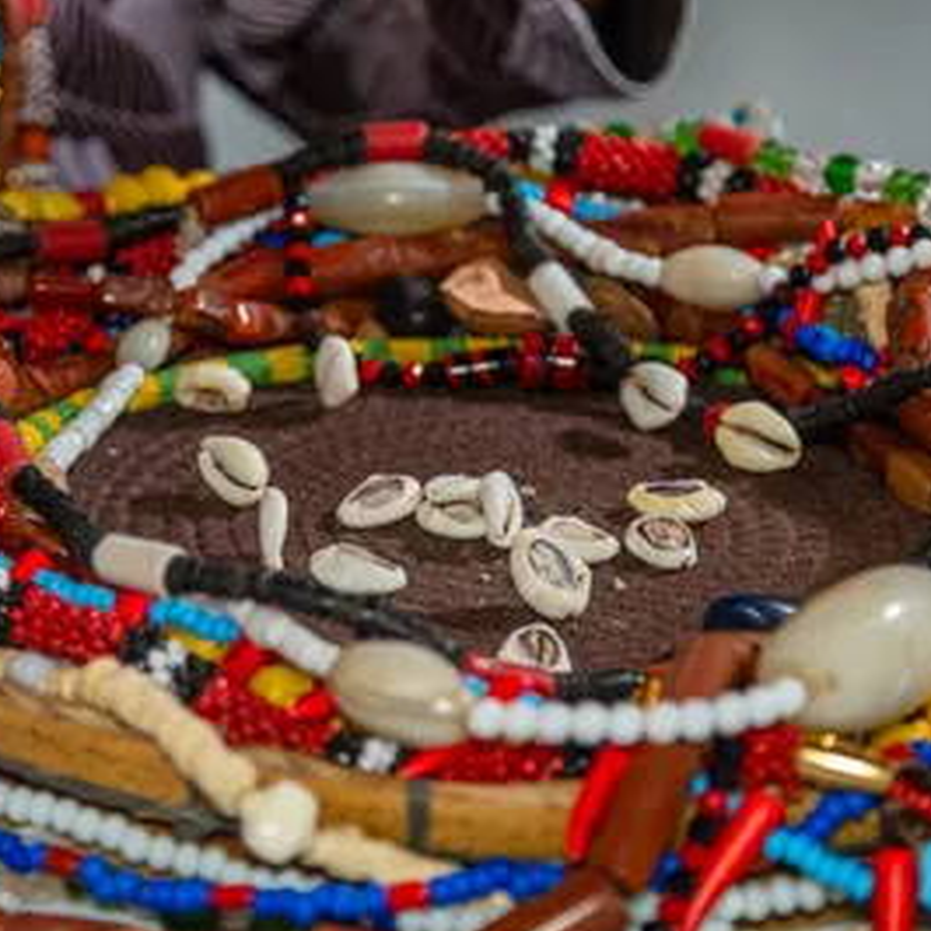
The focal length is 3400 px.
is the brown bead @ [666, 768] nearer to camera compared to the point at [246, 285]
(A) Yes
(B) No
A
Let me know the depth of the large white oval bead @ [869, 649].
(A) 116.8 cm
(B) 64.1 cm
B
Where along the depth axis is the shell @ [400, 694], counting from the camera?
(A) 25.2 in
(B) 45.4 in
A
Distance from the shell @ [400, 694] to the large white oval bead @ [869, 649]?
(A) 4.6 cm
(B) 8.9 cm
B
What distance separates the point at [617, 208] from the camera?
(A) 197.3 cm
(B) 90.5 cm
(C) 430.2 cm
B
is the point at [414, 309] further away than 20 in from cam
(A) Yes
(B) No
A
